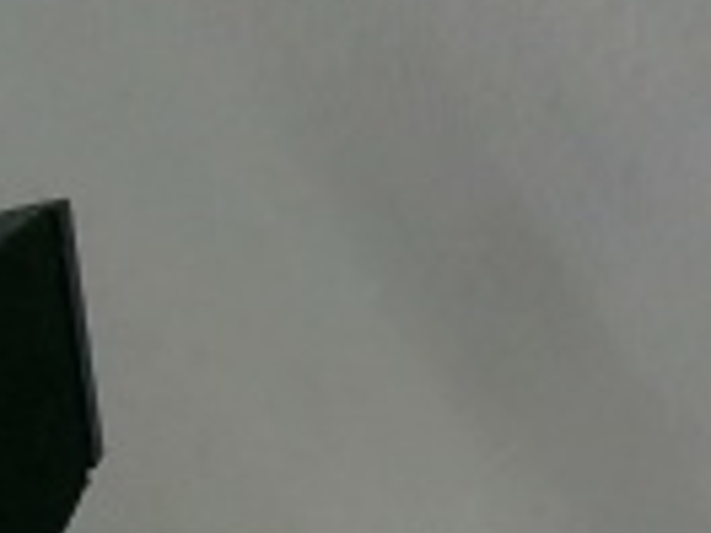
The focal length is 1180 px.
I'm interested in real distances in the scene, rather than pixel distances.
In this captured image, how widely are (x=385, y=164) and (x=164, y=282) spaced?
41 mm

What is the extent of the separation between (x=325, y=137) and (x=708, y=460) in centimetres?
8.6

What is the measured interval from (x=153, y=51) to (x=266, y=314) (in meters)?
0.05

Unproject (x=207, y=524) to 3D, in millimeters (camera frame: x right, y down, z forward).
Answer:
(-24, 43, 204)

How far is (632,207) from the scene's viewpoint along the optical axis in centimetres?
19.2

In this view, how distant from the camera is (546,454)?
200 mm

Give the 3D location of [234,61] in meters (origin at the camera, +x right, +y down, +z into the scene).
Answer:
(-0.019, -0.033, 0.190)

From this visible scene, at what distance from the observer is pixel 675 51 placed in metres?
0.19

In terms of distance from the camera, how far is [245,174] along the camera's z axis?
7.61 inches

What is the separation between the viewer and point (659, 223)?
0.632 feet

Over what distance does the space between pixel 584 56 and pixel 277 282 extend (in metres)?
0.06

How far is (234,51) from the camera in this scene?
0.19m

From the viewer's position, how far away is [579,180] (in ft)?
0.63

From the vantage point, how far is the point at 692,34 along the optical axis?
18.7cm

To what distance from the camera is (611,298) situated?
0.20 metres

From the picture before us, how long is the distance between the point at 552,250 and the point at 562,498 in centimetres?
4.3

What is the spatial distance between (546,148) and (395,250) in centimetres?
3.0

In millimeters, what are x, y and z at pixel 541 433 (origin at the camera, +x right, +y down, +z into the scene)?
(32, 28, 200)
